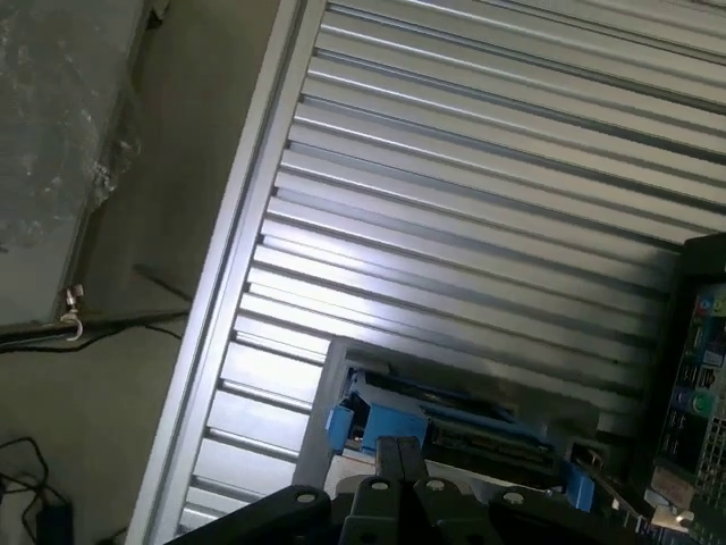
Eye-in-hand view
The point at <647, 318> has a depth from the camera of 13.8 in.
The point at <295, 225> has a depth from the camera of 14.2 in.
The point at <475, 436> has a depth from the camera of 7.9 in.
The point at <108, 513> has a depth from the camera of 46.4 in.
